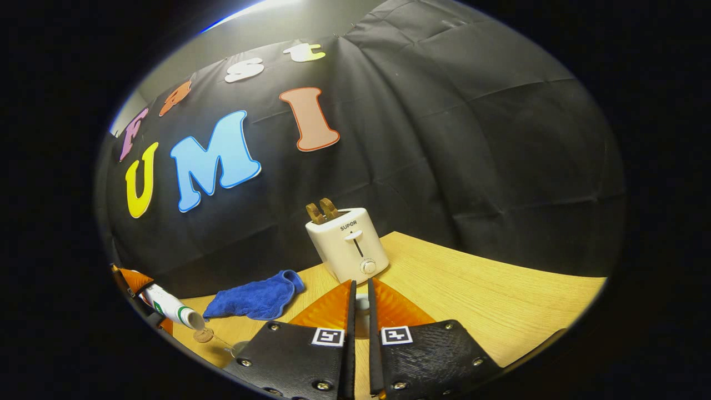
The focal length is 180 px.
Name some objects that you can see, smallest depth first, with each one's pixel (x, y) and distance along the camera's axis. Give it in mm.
- white toaster: [349, 244]; 327 mm
- blue cloth: [265, 300]; 329 mm
- orange letter cutout: [315, 133]; 579 mm

